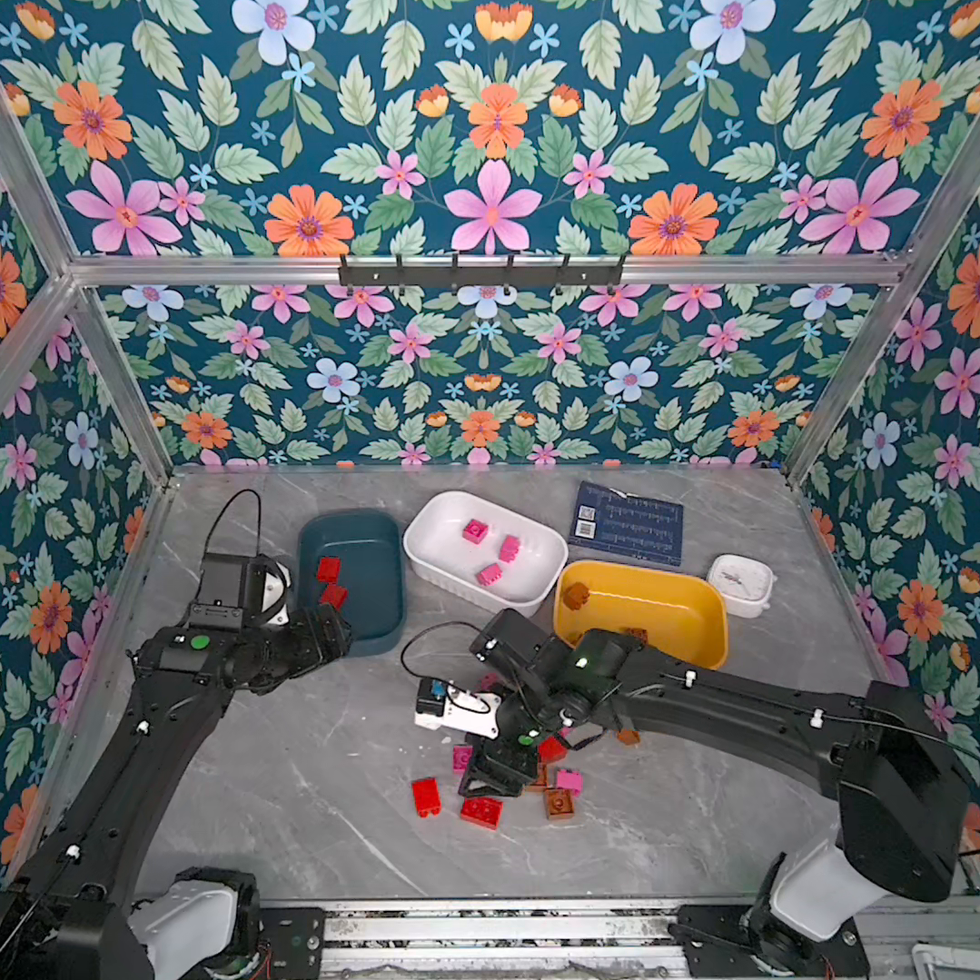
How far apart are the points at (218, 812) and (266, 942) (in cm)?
17.0
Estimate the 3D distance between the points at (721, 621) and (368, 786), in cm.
54.0
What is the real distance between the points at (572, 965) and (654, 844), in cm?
17.2
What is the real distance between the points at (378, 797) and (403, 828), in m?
0.050
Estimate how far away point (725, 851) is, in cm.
81.8
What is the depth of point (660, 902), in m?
0.782
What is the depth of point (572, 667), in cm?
59.6
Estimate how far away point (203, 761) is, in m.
0.885
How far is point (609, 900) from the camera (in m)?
0.795
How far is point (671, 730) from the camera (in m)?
0.548
